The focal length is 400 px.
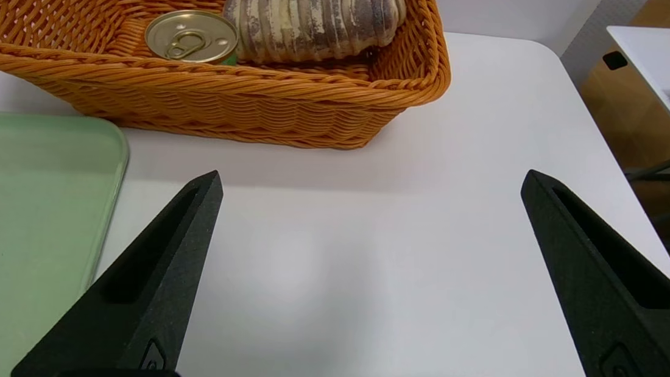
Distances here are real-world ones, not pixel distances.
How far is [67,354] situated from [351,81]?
203mm

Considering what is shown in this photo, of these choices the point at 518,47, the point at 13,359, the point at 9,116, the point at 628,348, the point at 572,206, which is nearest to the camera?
the point at 628,348

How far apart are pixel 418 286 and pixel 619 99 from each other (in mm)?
1872

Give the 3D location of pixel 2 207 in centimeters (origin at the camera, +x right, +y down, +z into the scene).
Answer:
(-21.7, 1.2, 25.7)

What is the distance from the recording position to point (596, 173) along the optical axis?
1.163ft

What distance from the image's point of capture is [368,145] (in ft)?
1.116

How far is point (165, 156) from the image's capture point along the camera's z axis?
30.5cm

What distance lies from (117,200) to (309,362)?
173mm

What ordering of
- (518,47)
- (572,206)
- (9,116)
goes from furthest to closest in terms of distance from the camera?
(518,47) → (9,116) → (572,206)

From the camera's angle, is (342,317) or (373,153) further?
(373,153)

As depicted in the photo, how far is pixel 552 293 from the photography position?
0.274 m

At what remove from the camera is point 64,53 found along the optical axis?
0.724ft

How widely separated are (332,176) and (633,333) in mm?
250

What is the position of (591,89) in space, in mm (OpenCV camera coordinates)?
(1096, -421, 1695)

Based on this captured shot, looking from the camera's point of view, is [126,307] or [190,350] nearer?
[126,307]

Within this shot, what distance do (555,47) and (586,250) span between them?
0.477 m

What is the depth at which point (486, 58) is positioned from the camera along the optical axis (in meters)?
0.435

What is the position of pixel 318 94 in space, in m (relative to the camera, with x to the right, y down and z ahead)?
(-0.010, -0.055, 0.234)

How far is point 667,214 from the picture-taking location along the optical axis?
1.224 m

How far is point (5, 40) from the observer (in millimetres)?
250

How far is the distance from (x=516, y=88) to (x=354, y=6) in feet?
0.671

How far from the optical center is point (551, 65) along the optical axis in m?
0.443

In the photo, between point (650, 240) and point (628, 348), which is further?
point (650, 240)
